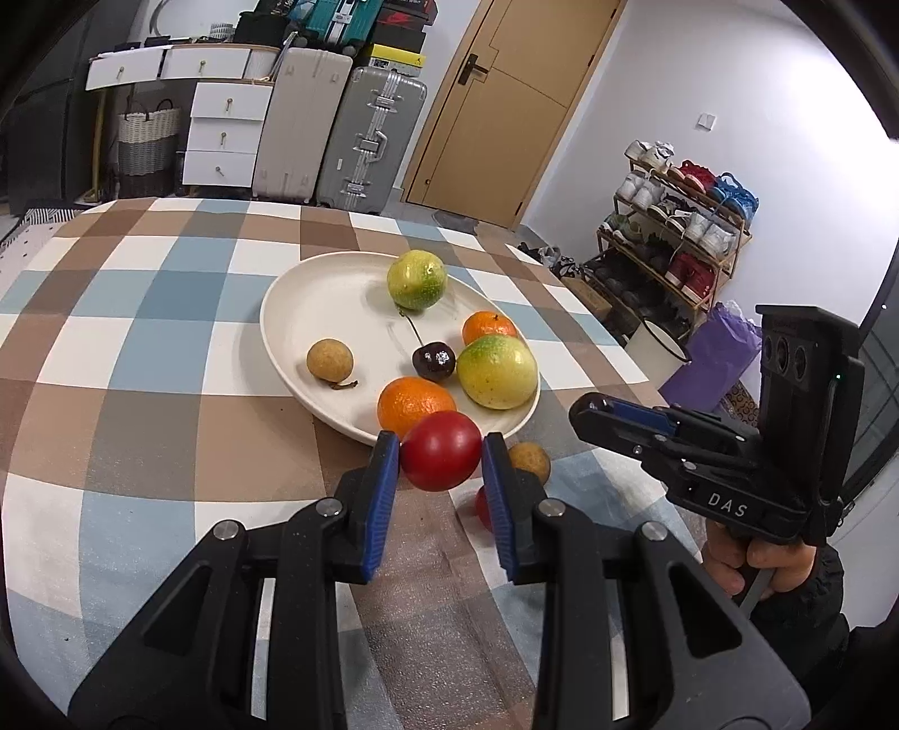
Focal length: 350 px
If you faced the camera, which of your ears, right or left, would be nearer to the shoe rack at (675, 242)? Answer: Left
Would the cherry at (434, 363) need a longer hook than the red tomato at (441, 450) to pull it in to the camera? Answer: Yes
